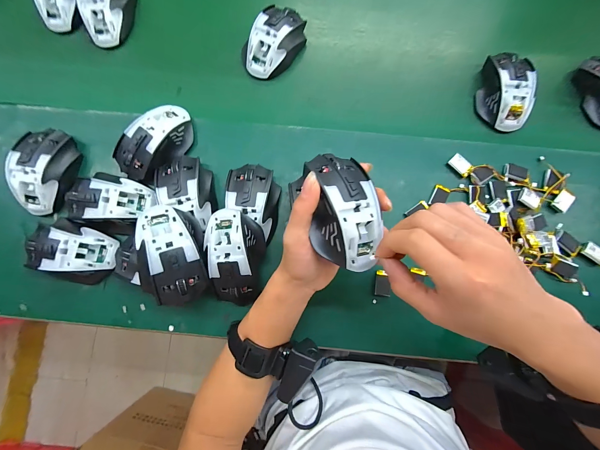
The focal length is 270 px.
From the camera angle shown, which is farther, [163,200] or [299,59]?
[299,59]

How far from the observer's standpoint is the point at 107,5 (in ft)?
1.32

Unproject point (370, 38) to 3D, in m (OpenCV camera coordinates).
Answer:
(0.110, -0.294, 0.426)

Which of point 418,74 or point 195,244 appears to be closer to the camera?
point 195,244

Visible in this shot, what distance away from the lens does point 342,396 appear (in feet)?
1.19

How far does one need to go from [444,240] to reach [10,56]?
0.68 metres

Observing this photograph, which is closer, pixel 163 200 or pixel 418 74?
pixel 163 200

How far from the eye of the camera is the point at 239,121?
404mm

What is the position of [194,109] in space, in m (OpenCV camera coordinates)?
(-0.157, -0.173, 0.403)

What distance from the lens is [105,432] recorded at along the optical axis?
0.79 m

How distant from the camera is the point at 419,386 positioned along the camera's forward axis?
0.40 m

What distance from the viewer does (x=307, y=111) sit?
15.94 inches

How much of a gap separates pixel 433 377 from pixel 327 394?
0.18 meters

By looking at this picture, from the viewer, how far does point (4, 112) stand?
1.328 feet

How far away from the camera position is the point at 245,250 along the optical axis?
0.31 metres

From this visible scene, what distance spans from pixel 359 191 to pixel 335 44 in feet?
1.02

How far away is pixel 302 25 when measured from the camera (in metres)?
0.41

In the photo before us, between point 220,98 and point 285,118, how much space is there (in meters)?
0.10

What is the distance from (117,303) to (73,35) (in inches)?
16.73

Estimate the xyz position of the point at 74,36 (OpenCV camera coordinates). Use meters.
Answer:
(-0.358, -0.300, 0.430)

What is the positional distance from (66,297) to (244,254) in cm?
26.9

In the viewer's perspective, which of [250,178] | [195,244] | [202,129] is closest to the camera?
[195,244]

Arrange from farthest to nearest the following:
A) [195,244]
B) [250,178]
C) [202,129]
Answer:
[202,129]
[250,178]
[195,244]
